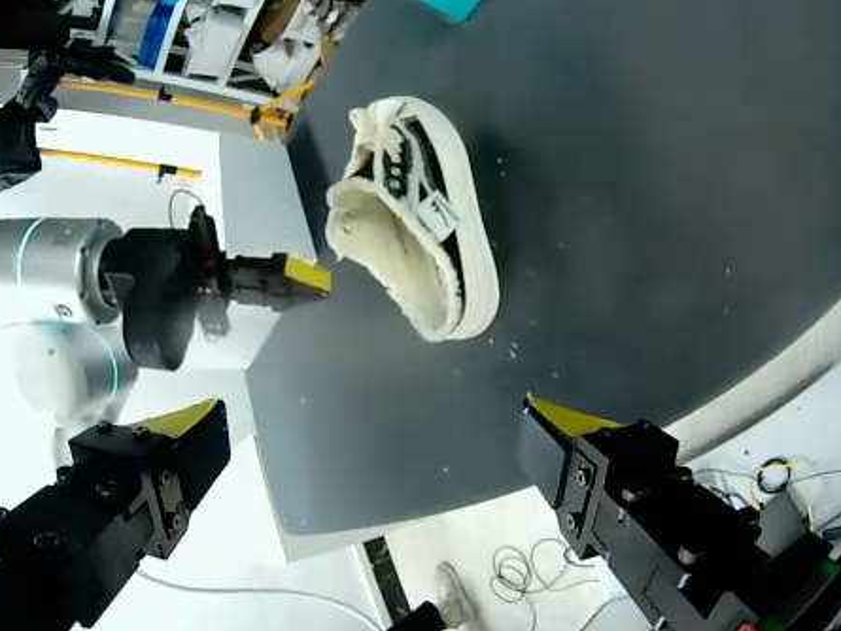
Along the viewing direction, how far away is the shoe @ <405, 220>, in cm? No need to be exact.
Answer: 30 centimetres
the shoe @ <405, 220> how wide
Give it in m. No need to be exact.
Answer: 0.13 metres
